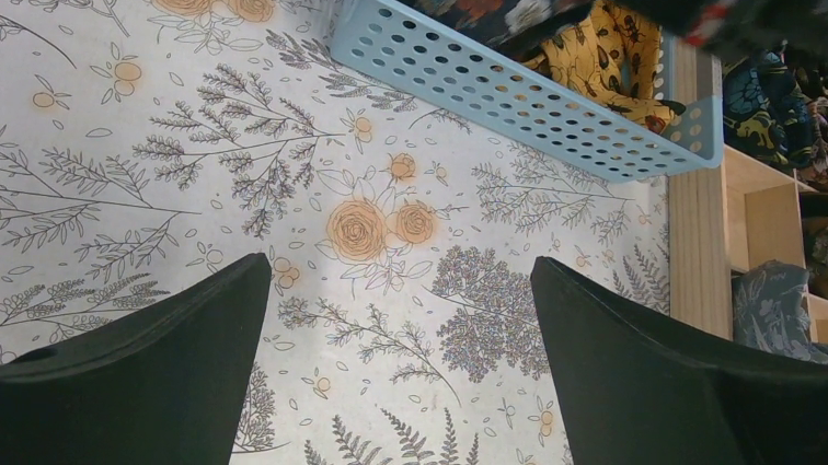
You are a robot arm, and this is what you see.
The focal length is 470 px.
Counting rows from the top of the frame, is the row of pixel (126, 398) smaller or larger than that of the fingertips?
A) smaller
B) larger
B
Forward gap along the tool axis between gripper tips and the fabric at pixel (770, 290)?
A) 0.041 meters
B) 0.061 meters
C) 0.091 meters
C
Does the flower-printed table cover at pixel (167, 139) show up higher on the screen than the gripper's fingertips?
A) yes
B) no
A
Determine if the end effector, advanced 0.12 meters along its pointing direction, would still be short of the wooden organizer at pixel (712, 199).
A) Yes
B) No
A
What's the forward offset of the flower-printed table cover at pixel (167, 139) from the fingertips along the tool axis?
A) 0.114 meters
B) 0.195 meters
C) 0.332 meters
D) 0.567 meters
A
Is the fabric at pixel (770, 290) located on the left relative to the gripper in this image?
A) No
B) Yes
A
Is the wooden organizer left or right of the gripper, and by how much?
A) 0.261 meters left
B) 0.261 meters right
B
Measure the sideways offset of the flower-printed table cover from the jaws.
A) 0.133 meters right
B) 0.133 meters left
B
